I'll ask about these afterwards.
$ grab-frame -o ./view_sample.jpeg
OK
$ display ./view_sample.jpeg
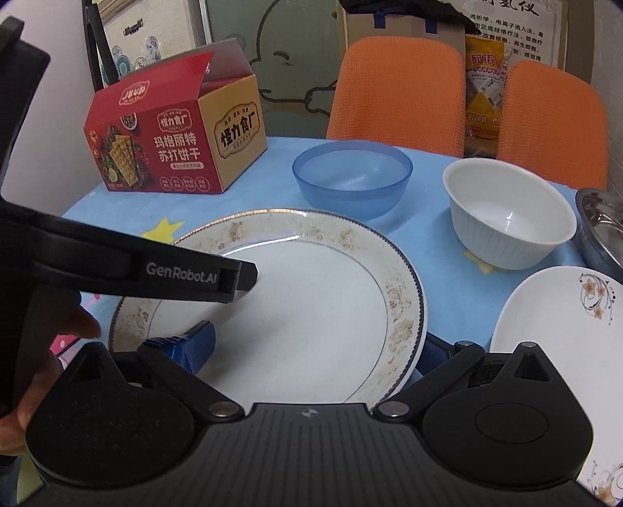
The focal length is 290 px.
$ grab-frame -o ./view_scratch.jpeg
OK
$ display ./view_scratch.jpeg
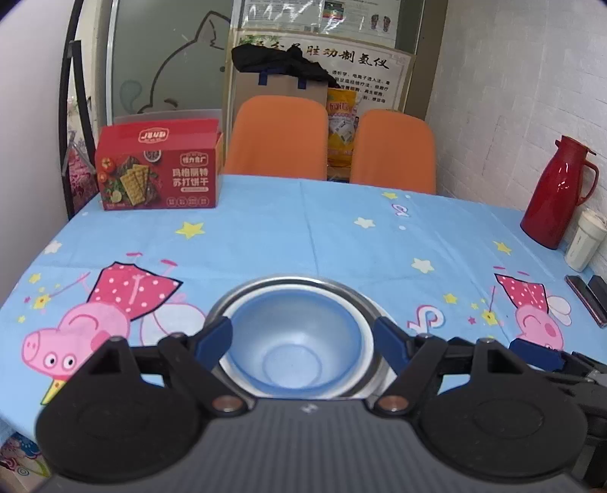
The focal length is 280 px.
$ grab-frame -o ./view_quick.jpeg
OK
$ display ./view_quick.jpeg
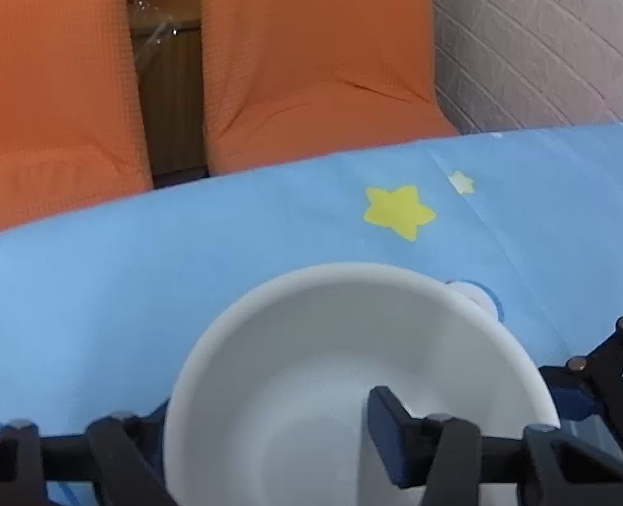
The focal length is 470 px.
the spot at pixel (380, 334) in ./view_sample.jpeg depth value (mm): 137
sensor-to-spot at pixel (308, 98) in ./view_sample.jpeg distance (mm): 1308
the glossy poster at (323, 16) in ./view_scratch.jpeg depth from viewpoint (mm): 1054
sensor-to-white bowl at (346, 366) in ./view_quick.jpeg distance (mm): 153
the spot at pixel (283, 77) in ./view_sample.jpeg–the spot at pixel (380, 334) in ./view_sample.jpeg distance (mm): 1473
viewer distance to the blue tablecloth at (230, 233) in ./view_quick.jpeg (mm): 209
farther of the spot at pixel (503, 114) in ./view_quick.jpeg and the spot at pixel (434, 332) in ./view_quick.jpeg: spot at pixel (503, 114) in ./view_quick.jpeg
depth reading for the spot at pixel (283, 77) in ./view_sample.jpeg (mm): 1272
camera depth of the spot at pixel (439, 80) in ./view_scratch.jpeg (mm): 1206
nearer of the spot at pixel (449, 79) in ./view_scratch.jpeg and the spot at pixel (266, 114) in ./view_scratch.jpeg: spot at pixel (266, 114) in ./view_scratch.jpeg
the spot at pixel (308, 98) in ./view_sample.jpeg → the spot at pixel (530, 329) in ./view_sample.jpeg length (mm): 1440
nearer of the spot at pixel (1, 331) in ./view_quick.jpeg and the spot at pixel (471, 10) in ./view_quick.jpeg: spot at pixel (1, 331) in ./view_quick.jpeg
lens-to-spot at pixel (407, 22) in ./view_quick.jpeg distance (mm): 682
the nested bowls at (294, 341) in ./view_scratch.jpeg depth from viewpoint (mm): 234
